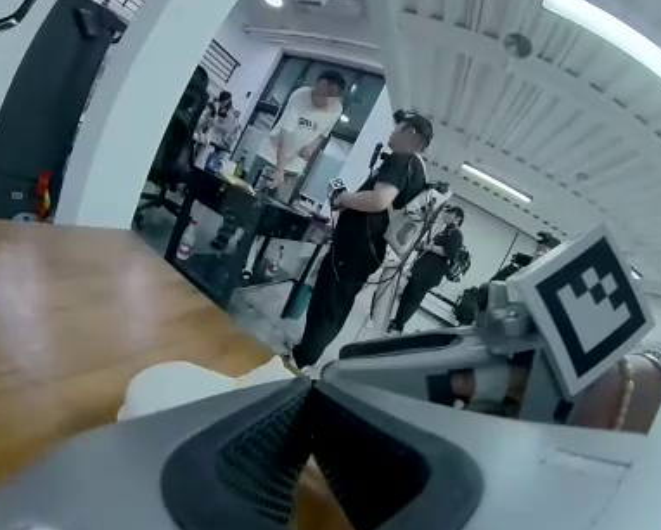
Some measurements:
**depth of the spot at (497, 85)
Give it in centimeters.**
209cm

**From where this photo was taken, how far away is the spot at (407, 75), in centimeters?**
254cm

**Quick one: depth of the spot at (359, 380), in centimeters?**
14cm

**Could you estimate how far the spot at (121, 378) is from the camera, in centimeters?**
18cm

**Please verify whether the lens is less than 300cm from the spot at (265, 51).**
No

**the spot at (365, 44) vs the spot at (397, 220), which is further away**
The spot at (365, 44)

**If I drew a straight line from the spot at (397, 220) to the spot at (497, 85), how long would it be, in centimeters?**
227cm

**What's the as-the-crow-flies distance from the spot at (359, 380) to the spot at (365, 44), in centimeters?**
692cm

